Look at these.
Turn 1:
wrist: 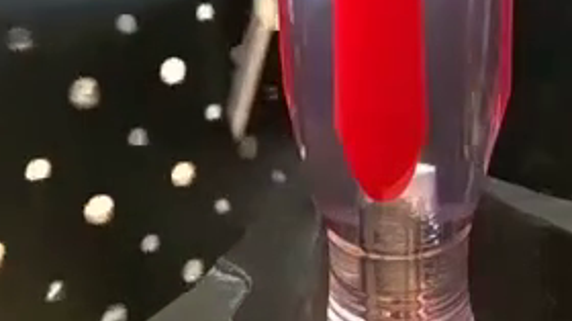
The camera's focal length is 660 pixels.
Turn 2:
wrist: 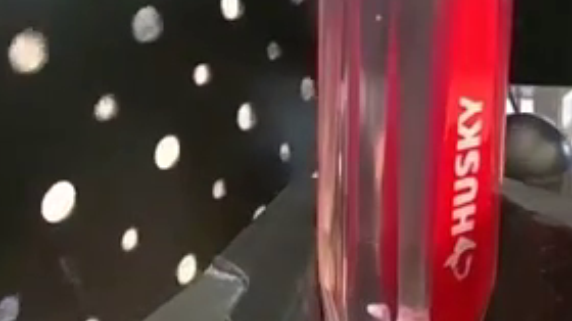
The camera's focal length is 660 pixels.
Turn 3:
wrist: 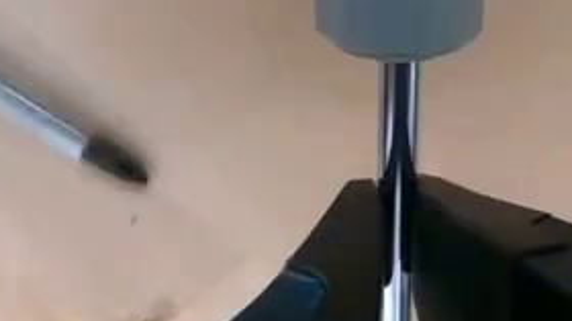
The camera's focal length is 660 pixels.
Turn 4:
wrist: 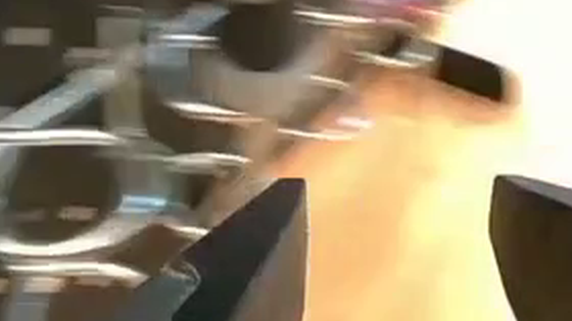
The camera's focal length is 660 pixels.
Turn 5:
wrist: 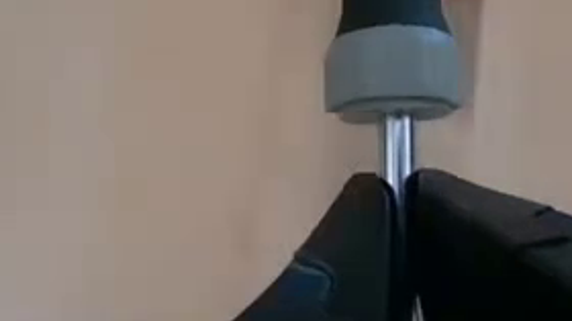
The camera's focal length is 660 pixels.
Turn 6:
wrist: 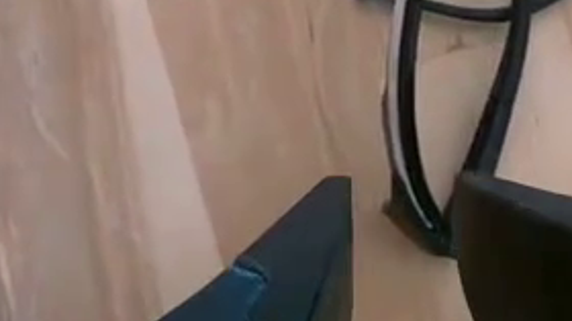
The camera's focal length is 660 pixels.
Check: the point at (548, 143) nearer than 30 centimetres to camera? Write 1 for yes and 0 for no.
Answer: 1
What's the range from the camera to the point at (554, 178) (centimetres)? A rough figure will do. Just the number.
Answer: 17
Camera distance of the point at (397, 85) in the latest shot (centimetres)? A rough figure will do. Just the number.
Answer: 16
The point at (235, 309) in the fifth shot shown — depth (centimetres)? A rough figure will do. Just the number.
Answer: 14
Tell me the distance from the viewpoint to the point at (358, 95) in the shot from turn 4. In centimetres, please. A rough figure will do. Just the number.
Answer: 32
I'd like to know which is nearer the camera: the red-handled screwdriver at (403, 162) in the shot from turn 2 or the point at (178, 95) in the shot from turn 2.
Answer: red-handled screwdriver at (403, 162) in the shot from turn 2
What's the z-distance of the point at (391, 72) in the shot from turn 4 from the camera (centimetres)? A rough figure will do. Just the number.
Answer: 34
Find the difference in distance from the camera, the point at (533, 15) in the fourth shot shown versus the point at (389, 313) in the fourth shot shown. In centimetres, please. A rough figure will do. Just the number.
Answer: 16
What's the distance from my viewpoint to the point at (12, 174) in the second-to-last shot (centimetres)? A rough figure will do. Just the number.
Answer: 15
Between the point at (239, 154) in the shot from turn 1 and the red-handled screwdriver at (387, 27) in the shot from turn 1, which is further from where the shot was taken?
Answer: point at (239, 154) in the shot from turn 1
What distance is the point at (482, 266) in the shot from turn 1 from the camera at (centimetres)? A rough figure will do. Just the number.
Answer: 9
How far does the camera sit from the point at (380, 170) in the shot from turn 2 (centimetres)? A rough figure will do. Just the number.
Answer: 7
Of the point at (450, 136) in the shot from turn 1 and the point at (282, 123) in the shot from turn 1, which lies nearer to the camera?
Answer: point at (450, 136) in the shot from turn 1
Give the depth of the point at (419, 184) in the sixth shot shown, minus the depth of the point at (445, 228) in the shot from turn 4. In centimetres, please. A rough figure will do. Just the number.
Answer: -10
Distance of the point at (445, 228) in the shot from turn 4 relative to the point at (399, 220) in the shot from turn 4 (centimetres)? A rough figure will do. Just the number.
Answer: 2
